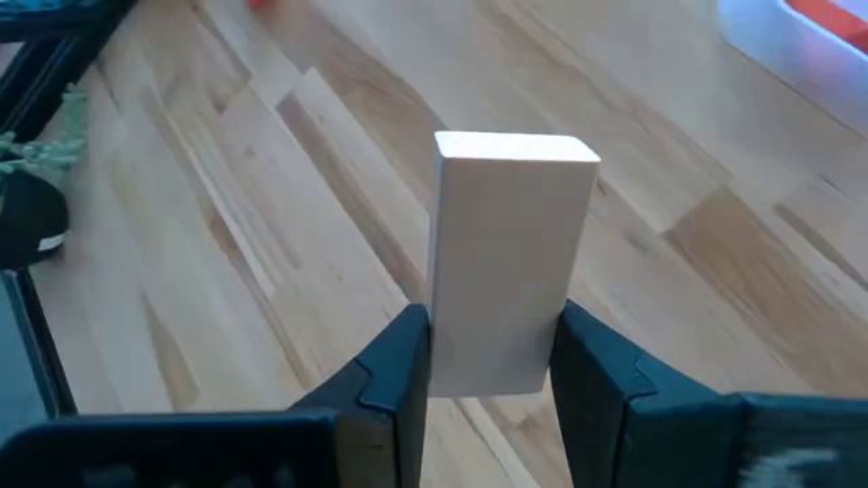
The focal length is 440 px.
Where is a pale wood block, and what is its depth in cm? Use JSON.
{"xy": [513, 251], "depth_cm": 9.6}
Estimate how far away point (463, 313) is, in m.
0.102
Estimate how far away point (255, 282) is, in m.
0.326
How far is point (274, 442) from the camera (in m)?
0.036
